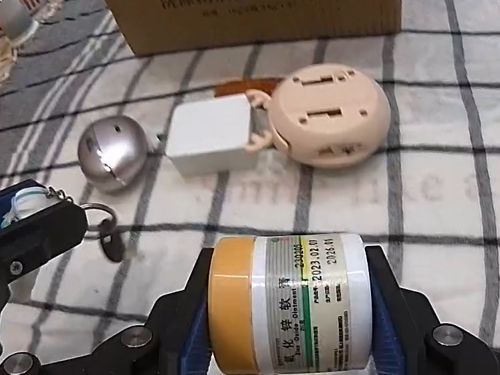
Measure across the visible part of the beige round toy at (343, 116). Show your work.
True span ≈ 6.9 cm
Edge pixels: (267, 116), (390, 116)
Span in pixels = 390 - 267 = 123 px
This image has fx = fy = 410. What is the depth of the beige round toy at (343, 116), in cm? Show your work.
Distance = focal length * true span / span in pixels = 410 * 6.9 / 123 = 23.0 cm
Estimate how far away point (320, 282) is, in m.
0.092
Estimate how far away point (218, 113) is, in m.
0.253
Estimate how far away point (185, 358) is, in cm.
7.2
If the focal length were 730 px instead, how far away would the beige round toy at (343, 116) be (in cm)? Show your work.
Distance = focal length * true span / span in pixels = 730 * 6.9 / 123 = 41.0 cm
